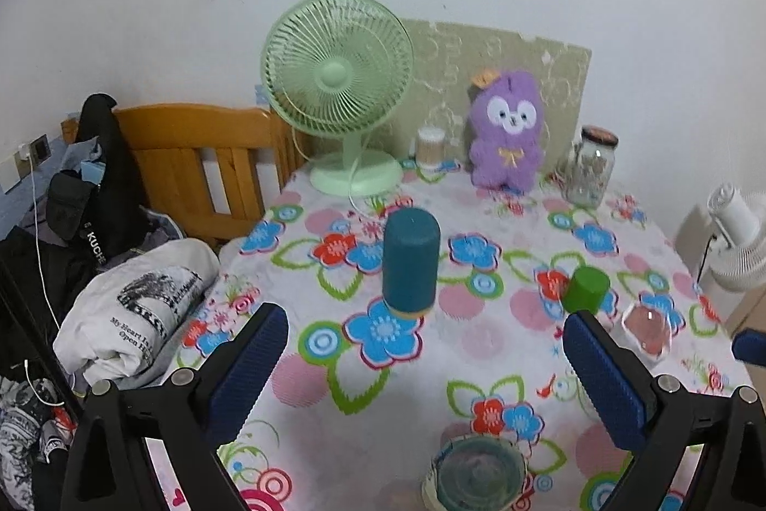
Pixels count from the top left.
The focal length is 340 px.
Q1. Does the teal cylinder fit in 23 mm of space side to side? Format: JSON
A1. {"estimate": false}

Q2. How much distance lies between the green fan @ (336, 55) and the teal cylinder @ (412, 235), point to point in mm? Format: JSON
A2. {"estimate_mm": 259}

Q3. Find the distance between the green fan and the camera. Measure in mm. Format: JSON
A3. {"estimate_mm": 390}

